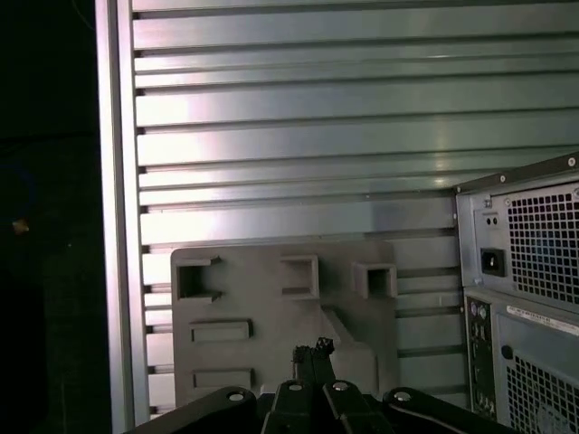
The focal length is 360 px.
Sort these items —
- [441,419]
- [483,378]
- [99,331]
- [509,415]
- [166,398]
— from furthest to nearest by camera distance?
1. [99,331]
2. [166,398]
3. [483,378]
4. [509,415]
5. [441,419]

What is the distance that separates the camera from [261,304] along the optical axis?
0.347 meters

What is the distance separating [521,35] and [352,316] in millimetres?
339

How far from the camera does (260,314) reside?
347 mm

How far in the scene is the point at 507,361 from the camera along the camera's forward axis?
0.937ft

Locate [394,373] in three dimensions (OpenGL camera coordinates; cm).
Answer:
(10.5, -14.9, -35.0)

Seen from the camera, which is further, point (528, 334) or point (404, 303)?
point (404, 303)

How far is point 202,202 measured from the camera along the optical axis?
14.09 inches

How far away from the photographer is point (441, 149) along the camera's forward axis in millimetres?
362

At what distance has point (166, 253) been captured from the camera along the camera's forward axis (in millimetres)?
354

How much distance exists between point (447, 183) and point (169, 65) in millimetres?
305

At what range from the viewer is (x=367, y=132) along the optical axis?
1.186 ft

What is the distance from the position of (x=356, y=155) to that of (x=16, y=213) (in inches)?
48.50

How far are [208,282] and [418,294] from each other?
20.8 centimetres

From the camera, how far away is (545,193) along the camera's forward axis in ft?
0.829

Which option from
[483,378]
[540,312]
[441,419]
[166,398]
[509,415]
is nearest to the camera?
[441,419]

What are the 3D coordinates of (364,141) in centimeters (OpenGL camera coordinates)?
(7.6, 8.1, -36.1)

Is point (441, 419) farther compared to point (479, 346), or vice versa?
point (479, 346)

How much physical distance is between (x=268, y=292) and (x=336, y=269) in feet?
0.231

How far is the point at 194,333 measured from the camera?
33.6cm

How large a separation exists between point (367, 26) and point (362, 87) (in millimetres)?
64

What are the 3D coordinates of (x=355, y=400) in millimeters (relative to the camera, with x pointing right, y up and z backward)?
(21, -55, -110)

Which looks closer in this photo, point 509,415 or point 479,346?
point 509,415
